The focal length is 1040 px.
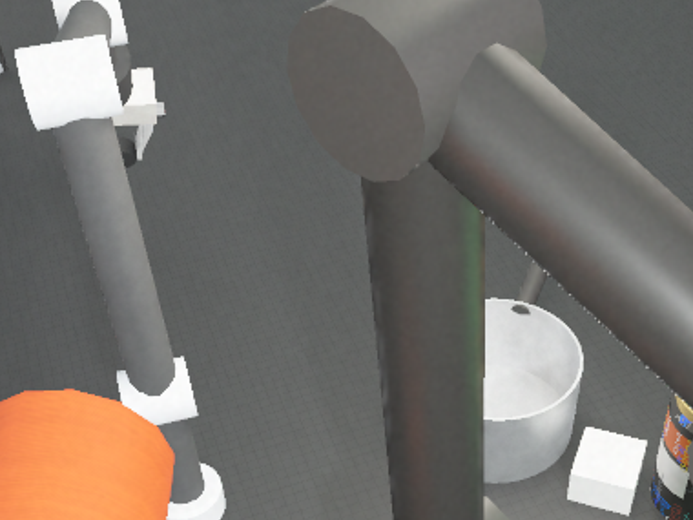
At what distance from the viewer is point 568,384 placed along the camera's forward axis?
3.469 feet

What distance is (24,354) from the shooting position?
1.20 m

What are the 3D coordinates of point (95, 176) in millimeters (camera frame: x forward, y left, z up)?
(746, 174, 57)

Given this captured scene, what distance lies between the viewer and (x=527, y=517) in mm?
972

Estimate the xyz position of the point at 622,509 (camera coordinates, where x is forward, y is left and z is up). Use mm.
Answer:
(963, -263, -237)

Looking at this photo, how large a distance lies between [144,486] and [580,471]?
2.031ft

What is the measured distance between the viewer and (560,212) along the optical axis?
0.48 meters

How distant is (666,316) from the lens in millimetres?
468

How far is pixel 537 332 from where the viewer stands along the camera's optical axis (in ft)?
3.53

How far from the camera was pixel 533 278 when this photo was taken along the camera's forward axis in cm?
108.8

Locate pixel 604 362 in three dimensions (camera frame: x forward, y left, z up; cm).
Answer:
(112.7, -28.3, -11.1)

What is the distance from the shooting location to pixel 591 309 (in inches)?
19.52

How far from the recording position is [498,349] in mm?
1114
